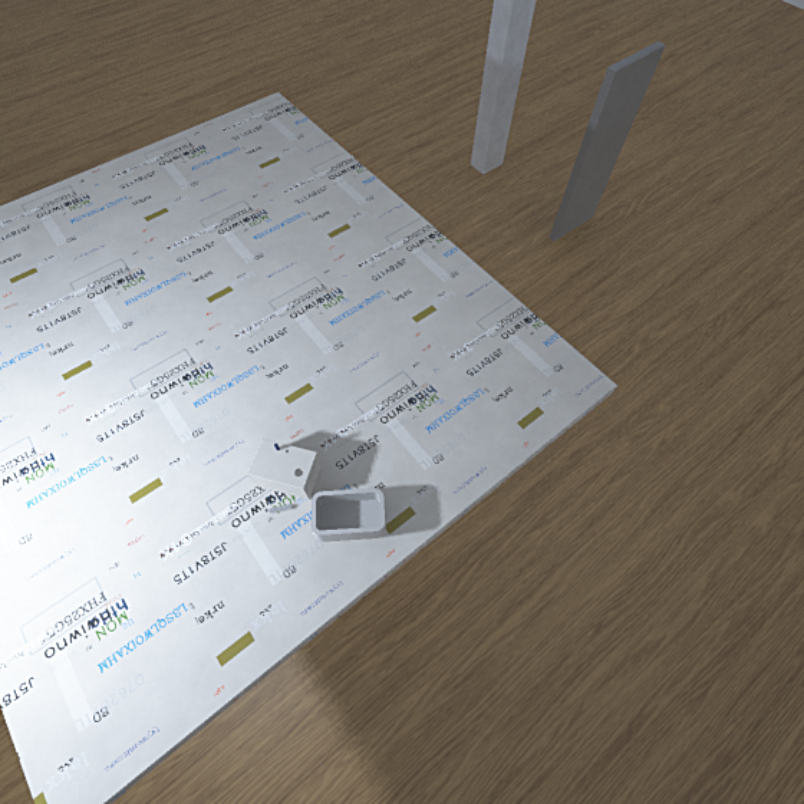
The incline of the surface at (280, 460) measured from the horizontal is 1 degree.
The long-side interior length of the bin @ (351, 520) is 90 millimeters.
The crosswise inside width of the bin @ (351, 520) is 50 millimeters.
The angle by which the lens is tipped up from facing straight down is 29 degrees.
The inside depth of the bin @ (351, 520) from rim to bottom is 34 millimeters.
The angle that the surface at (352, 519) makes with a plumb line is 90 degrees.
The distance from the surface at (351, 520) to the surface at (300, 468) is 105 millimeters.
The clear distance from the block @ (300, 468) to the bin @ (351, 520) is 15 millimeters.
